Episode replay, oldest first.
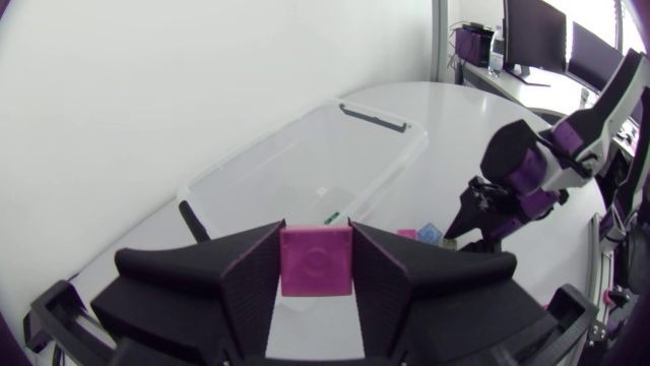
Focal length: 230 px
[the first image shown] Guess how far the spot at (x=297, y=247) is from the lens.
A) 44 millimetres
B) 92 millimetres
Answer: B
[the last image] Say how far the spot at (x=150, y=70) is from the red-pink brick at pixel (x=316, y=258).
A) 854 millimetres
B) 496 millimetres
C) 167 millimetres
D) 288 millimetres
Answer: B
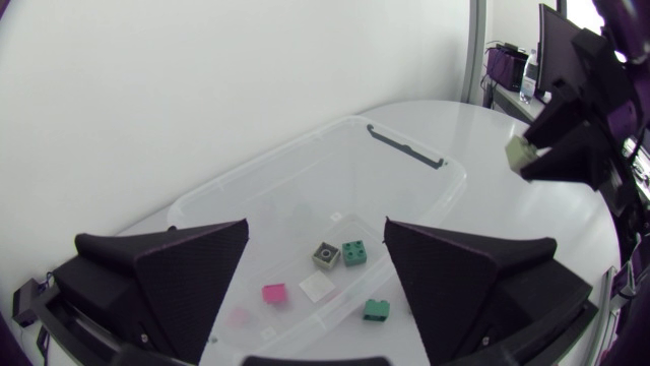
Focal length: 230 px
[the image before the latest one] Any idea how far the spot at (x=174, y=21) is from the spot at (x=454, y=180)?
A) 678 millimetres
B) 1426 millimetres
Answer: A
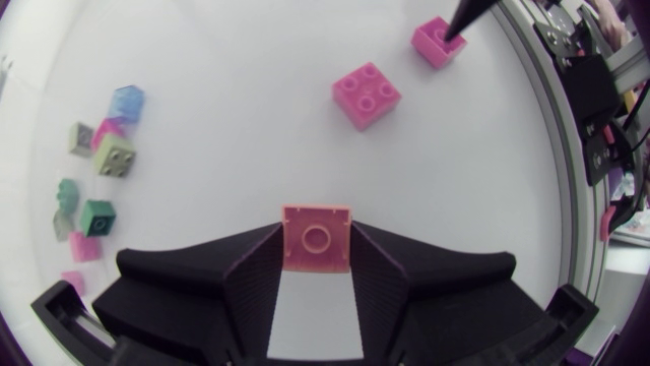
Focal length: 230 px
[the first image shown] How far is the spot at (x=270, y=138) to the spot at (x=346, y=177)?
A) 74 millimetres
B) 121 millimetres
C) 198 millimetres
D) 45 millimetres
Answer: C
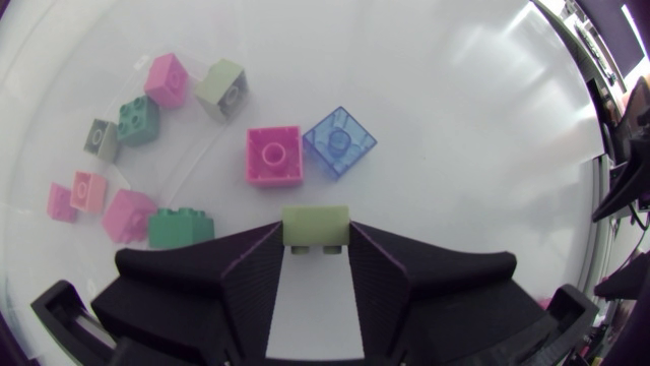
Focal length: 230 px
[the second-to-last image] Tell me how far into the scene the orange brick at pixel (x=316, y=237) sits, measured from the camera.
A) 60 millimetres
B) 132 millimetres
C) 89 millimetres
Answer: C
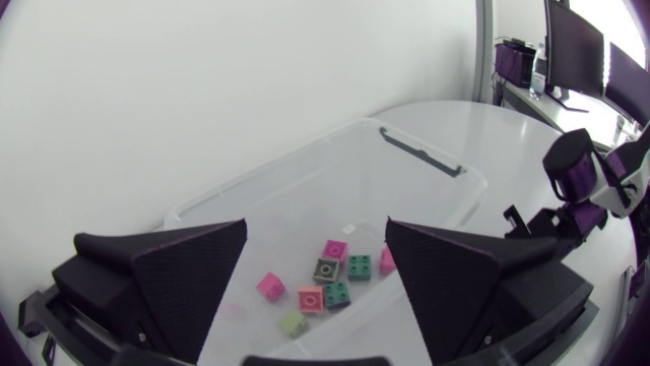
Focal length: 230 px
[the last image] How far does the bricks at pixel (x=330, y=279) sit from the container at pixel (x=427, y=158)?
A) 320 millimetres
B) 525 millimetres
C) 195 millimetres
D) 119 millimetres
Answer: C
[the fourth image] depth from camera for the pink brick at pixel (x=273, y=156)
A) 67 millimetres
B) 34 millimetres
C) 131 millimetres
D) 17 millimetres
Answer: C
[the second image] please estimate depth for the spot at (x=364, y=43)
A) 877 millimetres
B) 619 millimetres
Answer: B
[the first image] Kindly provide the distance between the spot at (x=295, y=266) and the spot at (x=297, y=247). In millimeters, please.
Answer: 9 millimetres
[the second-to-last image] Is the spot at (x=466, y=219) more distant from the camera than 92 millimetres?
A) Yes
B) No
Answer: A
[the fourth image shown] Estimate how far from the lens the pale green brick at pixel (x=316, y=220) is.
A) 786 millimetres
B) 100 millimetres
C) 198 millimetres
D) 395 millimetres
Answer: B
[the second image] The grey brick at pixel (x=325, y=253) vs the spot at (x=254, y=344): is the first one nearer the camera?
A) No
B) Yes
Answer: A
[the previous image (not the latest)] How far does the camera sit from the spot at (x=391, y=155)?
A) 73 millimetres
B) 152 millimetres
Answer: B
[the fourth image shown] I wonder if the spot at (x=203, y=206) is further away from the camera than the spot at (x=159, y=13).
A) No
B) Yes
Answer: A
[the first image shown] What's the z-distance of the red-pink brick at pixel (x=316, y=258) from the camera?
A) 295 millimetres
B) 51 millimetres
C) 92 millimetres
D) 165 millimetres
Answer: C
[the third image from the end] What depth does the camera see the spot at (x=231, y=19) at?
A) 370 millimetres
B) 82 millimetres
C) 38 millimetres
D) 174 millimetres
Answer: D
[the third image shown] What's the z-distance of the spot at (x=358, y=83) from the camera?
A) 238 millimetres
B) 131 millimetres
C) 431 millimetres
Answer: B
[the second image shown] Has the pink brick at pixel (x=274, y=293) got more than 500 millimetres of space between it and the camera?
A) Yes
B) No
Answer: B
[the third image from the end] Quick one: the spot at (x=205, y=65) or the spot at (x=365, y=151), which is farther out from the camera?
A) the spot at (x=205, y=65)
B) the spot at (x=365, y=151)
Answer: A
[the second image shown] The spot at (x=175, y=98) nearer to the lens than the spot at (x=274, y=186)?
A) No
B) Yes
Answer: A
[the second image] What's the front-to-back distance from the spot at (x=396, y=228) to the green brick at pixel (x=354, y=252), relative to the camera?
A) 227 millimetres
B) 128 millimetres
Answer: A
